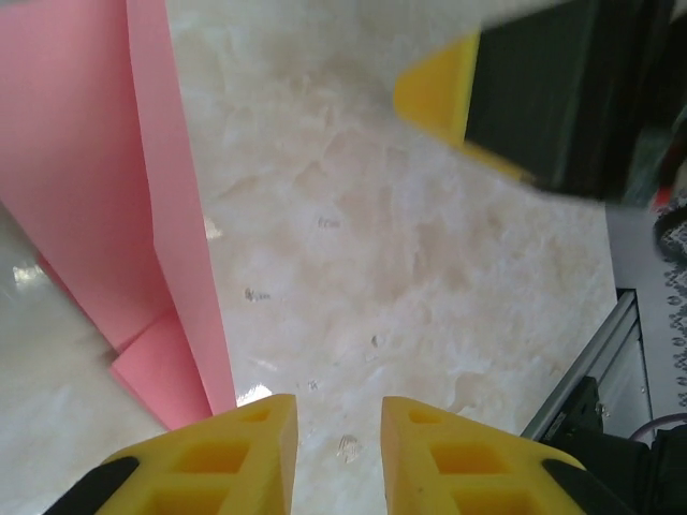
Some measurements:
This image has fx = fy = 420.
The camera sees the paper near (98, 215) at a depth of 5.6 in.
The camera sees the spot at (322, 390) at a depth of 8.1 in.
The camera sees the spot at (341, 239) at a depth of 8.6 in.
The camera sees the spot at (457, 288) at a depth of 11.3 in.
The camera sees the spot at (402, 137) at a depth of 9.9 in.
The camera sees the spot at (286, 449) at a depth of 3.1 in.
